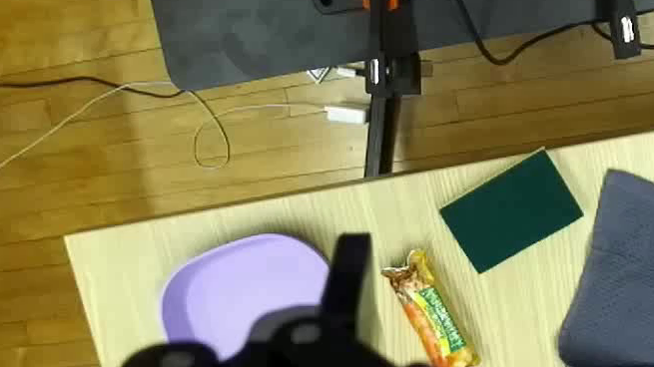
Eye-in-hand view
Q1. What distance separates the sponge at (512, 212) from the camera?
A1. Approximately 24.7 in.

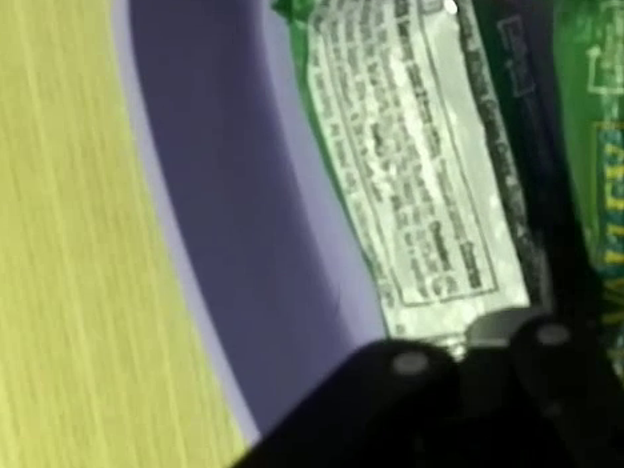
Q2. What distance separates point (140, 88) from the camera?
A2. Approximately 7.4 in.

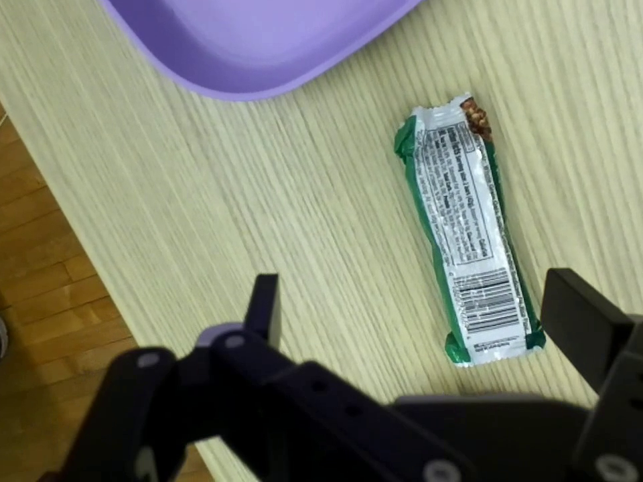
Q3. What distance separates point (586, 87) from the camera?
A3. Approximately 8.8 in.

